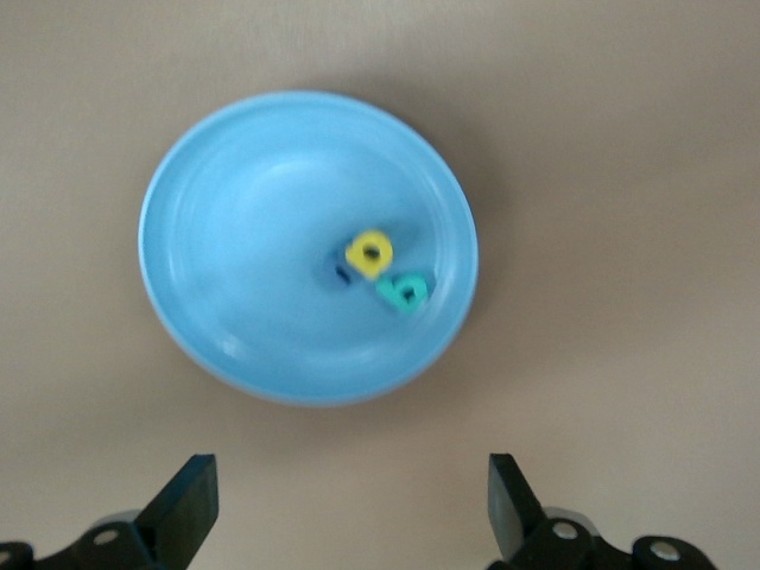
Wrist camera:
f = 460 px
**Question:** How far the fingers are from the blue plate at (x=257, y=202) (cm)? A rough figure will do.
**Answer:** The fingertips are 17 centimetres from the blue plate.

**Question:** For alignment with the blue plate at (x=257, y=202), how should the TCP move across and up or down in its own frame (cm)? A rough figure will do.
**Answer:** It's 6 centimetres to the left and 10 centimetres up in the gripper's frame.

